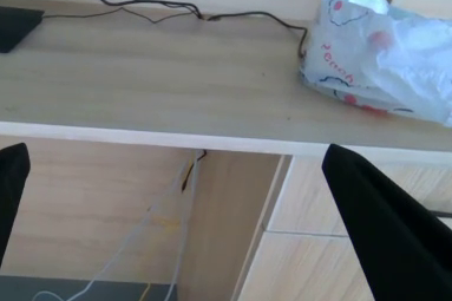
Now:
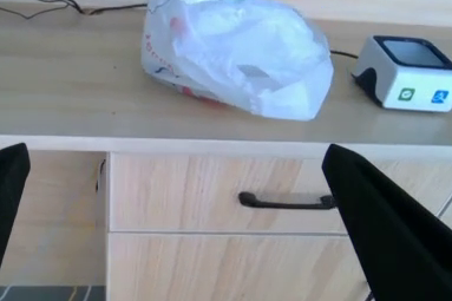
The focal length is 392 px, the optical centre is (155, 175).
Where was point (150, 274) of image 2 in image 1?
[289, 274]
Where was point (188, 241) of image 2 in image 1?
[336, 244]
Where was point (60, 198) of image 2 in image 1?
[144, 197]
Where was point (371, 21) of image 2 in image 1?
out of view
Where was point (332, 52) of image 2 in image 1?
out of view
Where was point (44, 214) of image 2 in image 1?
[125, 211]
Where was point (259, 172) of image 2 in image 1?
[426, 181]
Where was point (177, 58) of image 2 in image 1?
[377, 70]
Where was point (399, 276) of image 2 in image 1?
on the gripper
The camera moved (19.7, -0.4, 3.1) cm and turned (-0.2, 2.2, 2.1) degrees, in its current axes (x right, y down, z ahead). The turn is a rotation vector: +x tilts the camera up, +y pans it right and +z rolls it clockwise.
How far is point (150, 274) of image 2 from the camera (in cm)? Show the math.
Match in image 1: (289, 274)
Lens distortion: small
With the camera's turn undone = (289, 274) rotated by (0.2, -2.2, -2.1) degrees = (276, 267)
Disparity in x = 276 - 150 = 126 px
Pixels from centre = 276 - 155 = 121 px
Depth = (focal length * move right - pixels from centre * move ahead) / disparity = (392 * 19.7 - 121 * 3.1) / 126 = (7722.4 - 375.1) / 126 = 7347.3 / 126 = 58.3 cm
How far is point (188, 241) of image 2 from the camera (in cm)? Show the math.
Match in image 1: (336, 244)
Lens distortion: small
With the camera's turn undone = (336, 244) rotated by (0.2, -2.2, -2.1) degrees = (320, 235)
Disparity in x = 320 - 188 = 132 px
Pixels from centre = 320 - 155 = 165 px
Depth = (focal length * move right - pixels from centre * move ahead) / disparity = (392 * 19.7 - 165 * 3.1) / 132 = (7722.4 - 511.5) / 132 = 7210.9 / 132 = 54.6 cm
